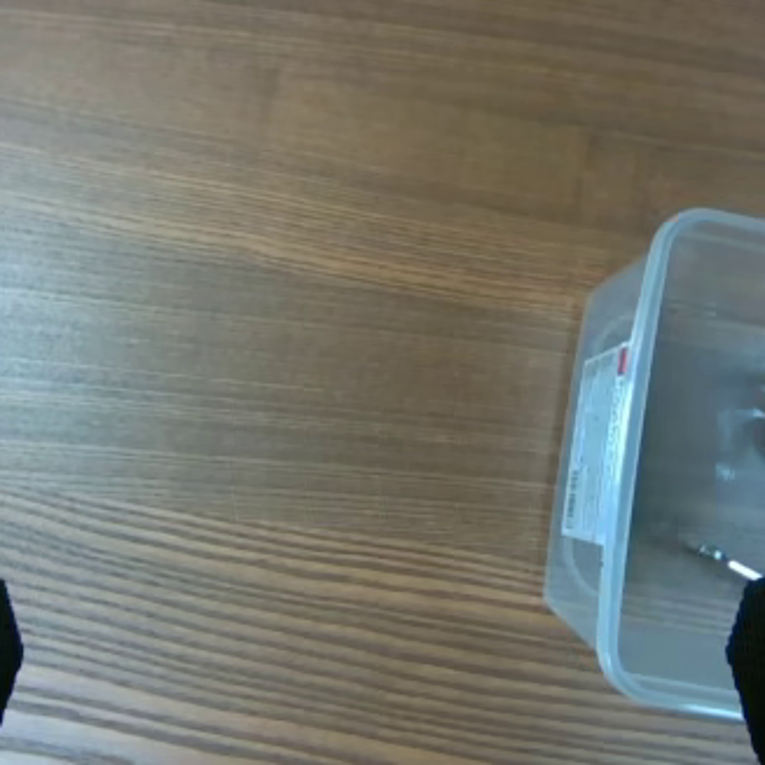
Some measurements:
What is the fingertip distance to the container at column 703, row 319 in mm? -> 339
